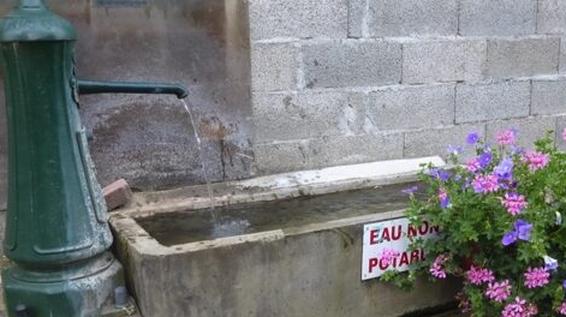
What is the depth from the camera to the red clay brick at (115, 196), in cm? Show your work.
Opposite edges: (104, 199), (131, 190)
Physical span parallel to the image plane ≈ 13.1 cm
Span in pixels = √((131 - 104)² + (199 - 190)²) = 28 px
Focal length ≈ 640 px
Distance from the camera = focal length × physical span / span in pixels = 640 × 13.1 / 28 = 299.4 cm
